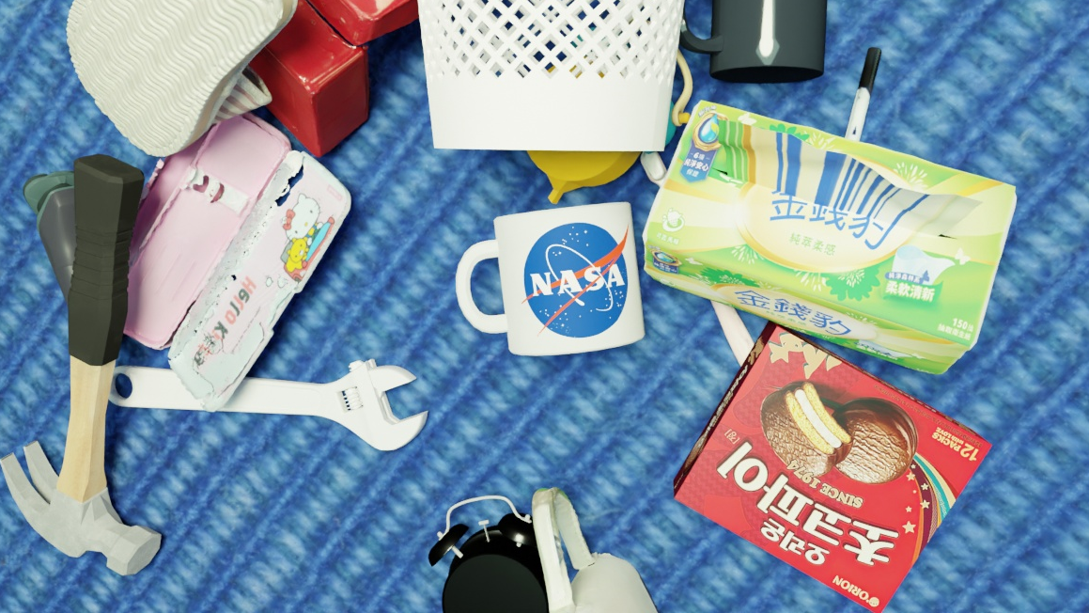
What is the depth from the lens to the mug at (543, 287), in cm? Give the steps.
Edges: (455, 278), (639, 278)
Actual size parallel to the image plane ~ 12.3 cm
Size in the image = 639 - 455 = 184 px
Focal length ~ 860 px
Depth = focal length * actual size / size in the image = 860 * 12.3 / 184 = 57.5 cm
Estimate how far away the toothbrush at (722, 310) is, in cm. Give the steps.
Edges: (648, 151), (748, 355)
Actual size parallel to the image plane ~ 15.7 cm
Size in the image = sqrt((748 - 648)**2 + (355 - 151)**2) = 227 px
Depth = focal length * actual size / size in the image = 860 * 15.7 / 227 = 59.5 cm
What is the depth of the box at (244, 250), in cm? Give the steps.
Edges: (280, 132), (143, 345)
Actual size parallel to the image plane ~ 19.0 cm
Size in the image = sqrt((280 - 143)**2 + (345 - 132)**2) = 253 px
Depth = focal length * actual size / size in the image = 860 * 19.0 / 253 = 64.6 cm
